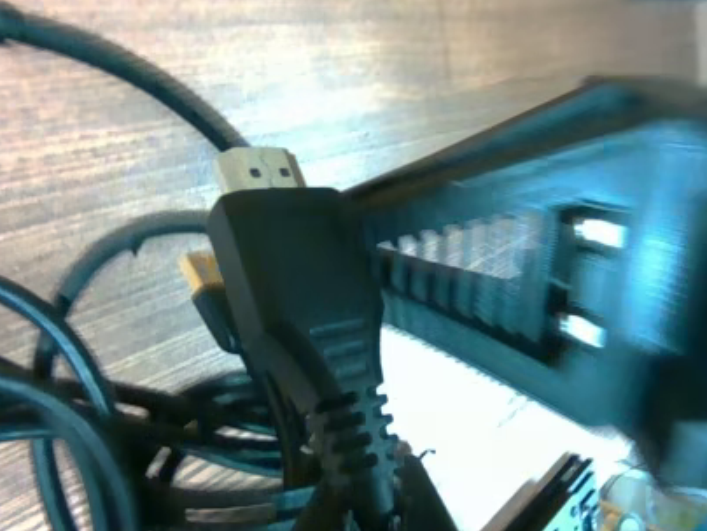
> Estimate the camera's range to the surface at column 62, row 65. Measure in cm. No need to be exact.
Around 23cm.
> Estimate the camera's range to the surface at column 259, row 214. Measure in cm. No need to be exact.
Around 11cm.
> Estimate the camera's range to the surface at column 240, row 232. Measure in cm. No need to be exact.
Around 10cm.
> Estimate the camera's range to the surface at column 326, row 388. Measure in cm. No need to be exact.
Around 9cm.
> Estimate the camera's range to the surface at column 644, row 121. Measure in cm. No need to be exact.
Around 10cm.
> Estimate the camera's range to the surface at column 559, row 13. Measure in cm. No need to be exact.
Around 47cm.
